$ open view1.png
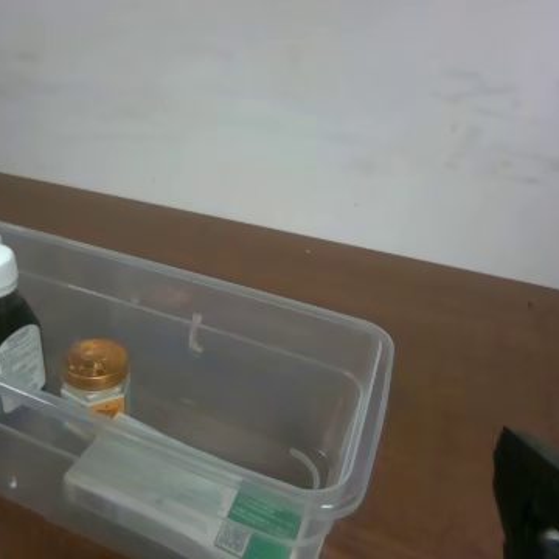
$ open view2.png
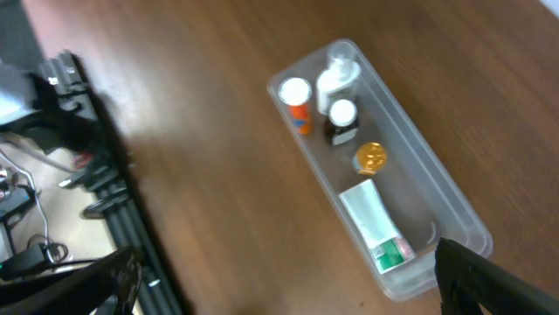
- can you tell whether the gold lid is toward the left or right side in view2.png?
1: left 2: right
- 2
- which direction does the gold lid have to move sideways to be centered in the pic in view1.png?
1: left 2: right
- 2
